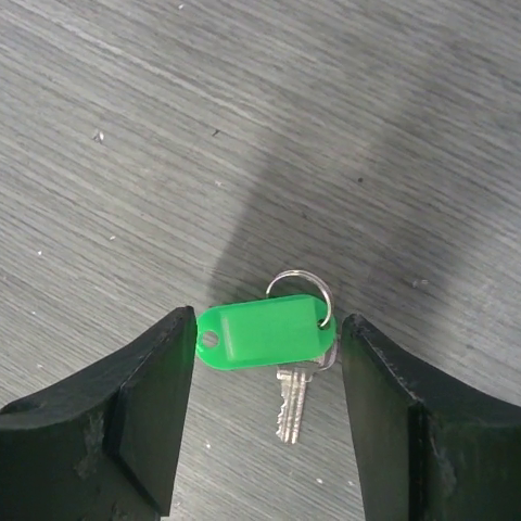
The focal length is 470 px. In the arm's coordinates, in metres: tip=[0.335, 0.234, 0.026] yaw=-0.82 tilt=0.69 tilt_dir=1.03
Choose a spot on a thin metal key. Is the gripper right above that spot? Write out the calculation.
Thin metal key: pixel (295, 373)
Spot straight below the gripper: (268, 319)
Offset right in the image ≈ 0.007 m
Offset up in the image ≈ -0.023 m
Image right, in the arm's axes = (cos(yaw), sin(yaw)) = (cos(-0.82), sin(-0.82)) = (0.682, -0.731)
Image up, in the arm's axes = (-sin(yaw), cos(yaw)) = (0.731, 0.682)
Move = offset right · image right + offset up · image up = 0.007 · (0.682, -0.731) + (-0.023) · (0.731, 0.682) = (-0.012, -0.021) m
New position = tip + move = (0.335, 0.234) + (-0.012, -0.021) = (0.323, 0.213) m
Distance to move = √((-0.012)² + (-0.021)²) = 0.024 m
Lined up (within 0.02 m)? 0.024 ≥ 0.02, so no
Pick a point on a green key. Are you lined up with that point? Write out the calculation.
Green key: pixel (256, 333)
Spot straight below the gripper: (268, 319)
Offset right in the image ≈ -0.005 m
Offset up in the image ≈ -0.005 m
Image right, in the arm's axes = (cos(yaw), sin(yaw)) = (cos(-0.82), sin(-0.82)) = (0.682, -0.731)
Image up, in the arm's axes = (-sin(yaw), cos(yaw)) = (0.731, 0.682)
Move = offset right · image right + offset up · image up = -0.005 · (0.682, -0.731) + (-0.005) · (0.731, 0.682) = (-0.007, 0.000) m
New position = tip + move = (0.335, 0.234) + (-0.007, 0.000) = (0.328, 0.234) m
Distance to move = √((-0.007)² + 0.000²) = 0.007 m
Lined up (within 0.02 m)? 0.007 < 0.02, so yes
